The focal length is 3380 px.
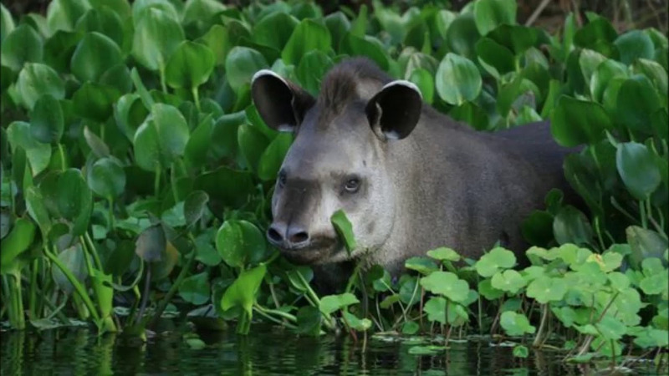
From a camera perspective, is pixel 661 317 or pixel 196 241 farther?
pixel 196 241

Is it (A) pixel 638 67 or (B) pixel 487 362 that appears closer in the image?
(B) pixel 487 362

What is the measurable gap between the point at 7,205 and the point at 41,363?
8.89ft

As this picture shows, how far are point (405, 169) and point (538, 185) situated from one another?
136cm

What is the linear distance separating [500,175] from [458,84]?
208 cm

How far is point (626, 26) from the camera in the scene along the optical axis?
1177 inches

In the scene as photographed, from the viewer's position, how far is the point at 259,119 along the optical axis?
18.1 meters

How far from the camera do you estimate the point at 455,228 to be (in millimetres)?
17172

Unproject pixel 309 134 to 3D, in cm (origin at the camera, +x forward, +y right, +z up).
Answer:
(1617, -12, 25)

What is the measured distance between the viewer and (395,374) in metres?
14.6

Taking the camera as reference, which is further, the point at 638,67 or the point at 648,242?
the point at 638,67

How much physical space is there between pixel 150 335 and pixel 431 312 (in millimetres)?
1713

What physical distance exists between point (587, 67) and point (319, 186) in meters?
4.69

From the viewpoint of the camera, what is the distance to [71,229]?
16.5 metres

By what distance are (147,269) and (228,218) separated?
0.92m

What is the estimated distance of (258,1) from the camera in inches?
1192

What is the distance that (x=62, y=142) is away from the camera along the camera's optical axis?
64.0 feet

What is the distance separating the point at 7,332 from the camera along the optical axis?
16781 millimetres

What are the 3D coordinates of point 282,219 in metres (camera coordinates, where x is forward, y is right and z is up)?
(15.30, -0.24, -0.14)

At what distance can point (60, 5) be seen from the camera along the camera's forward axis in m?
23.4

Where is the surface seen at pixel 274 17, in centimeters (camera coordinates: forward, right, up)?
(2162, -38, 109)
